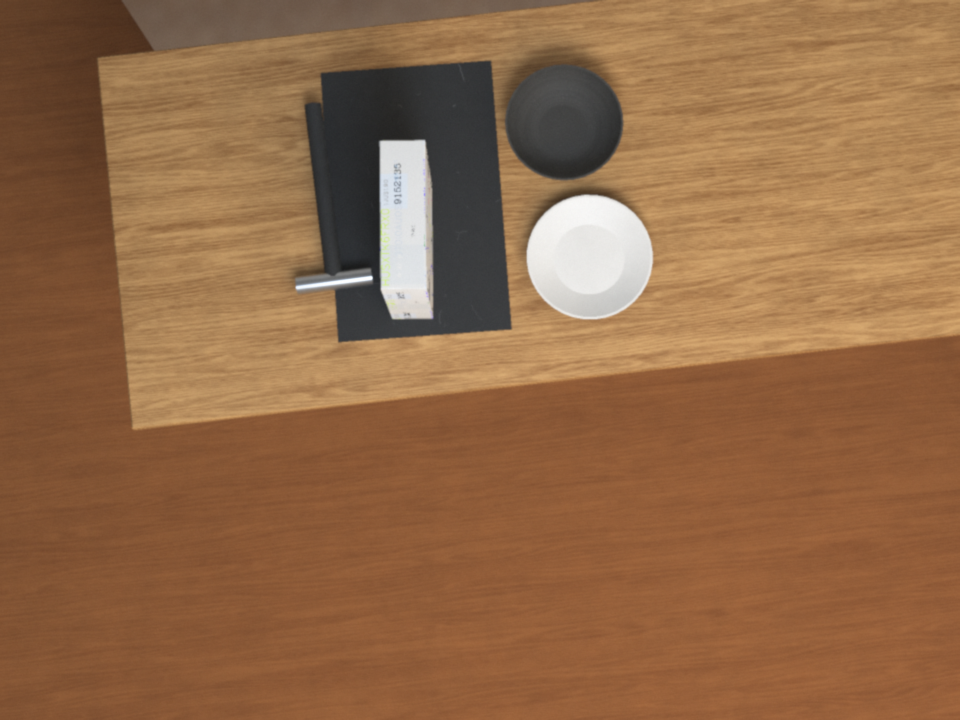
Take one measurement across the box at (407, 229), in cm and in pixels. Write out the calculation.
Actual span ≈ 6.6 cm
Edge pixels: (380, 229), (431, 229)
Span in pixels = 431 - 380 = 51 px
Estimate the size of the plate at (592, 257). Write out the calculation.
Actual span ≈ 17.9 cm
Edge pixels: (527, 257), (651, 257)
Span in pixels = 651 - 527 = 124 px
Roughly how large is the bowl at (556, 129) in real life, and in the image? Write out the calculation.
Actual span ≈ 16.9 cm
Edge pixels: (523, 163), (605, 81)
Span in pixels = sqrt((605 - 523)^2 + (163 - 81)^2) = 116 px
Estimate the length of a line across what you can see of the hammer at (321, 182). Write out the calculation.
Actual span ≈ 27.5 cm
Edge pixels: (311, 103), (335, 289)
Span in pixels = sqrt((335 - 311)^2 + (289 - 103)^2) = 188 px
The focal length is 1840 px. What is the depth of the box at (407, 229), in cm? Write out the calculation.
Depth = focal length * actual span / span in pixels = 1840 * 6.6 / 51 = 238.1 cm
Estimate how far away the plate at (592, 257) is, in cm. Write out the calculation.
Depth = focal length * actual span / span in pixels = 1840 * 17.9 / 124 = 265.6 cm
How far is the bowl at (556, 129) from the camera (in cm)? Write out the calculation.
Depth = focal length * actual span / span in pixels = 1840 * 16.9 / 116 = 268.1 cm
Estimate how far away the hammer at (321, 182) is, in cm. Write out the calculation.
Depth = focal length * actual span / span in pixels = 1840 * 27.5 / 188 = 269.1 cm
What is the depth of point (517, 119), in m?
2.683
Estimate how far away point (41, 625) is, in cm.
345.2
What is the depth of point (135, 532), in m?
3.471
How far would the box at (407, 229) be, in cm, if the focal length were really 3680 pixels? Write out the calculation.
Depth = focal length * actual span / span in pixels = 3680 * 6.6 / 51 = 476.2 cm
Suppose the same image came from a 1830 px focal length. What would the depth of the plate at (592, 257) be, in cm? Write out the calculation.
Depth = focal length * actual span / span in pixels = 1830 * 17.9 / 124 = 264.2 cm
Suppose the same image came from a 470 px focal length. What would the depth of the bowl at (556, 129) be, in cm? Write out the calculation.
Depth = focal length * actual span / span in pixels = 470 * 16.9 / 116 = 68.5 cm
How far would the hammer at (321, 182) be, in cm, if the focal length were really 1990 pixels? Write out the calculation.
Depth = focal length * actual span / span in pixels = 1990 * 27.5 / 188 = 291.1 cm
